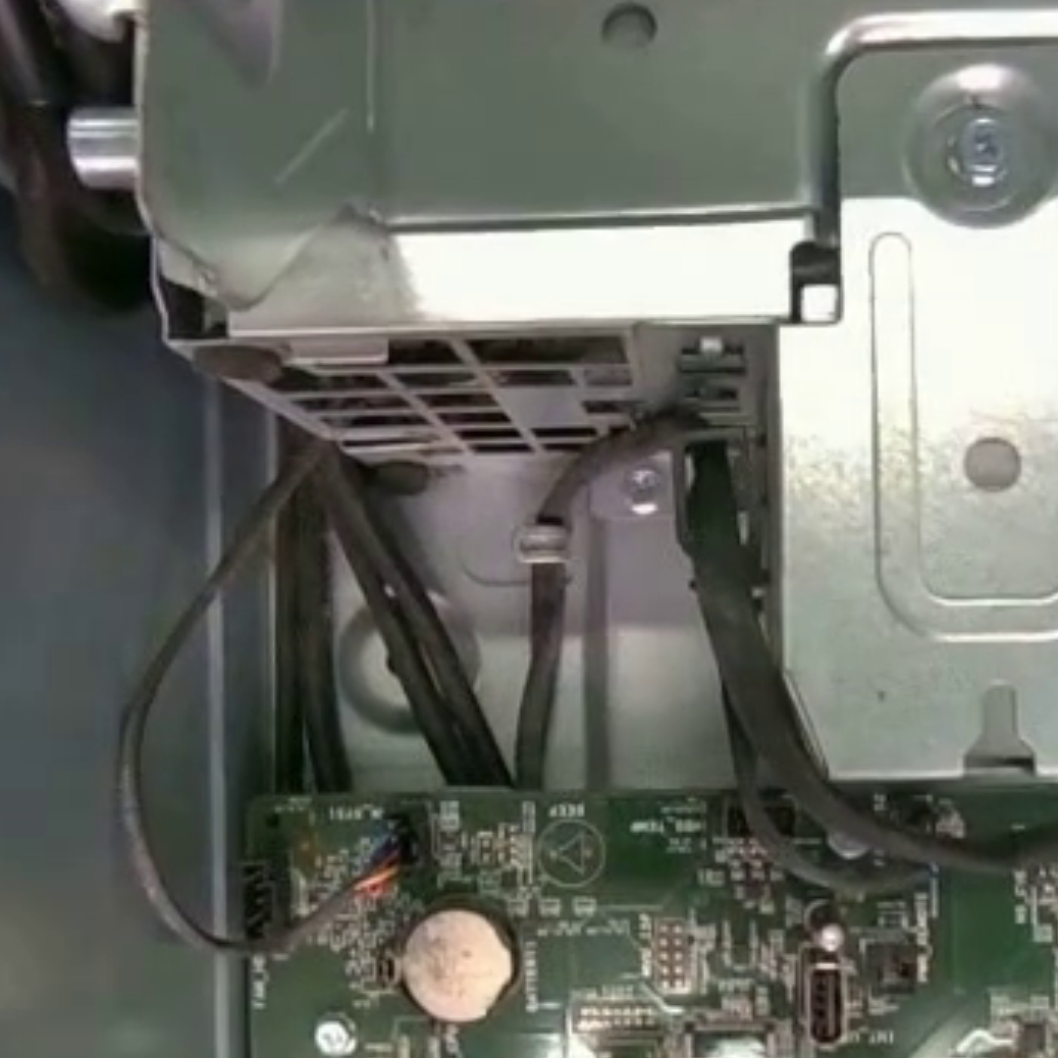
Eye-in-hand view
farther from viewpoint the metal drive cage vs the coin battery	the coin battery
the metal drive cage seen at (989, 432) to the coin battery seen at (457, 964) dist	5 in
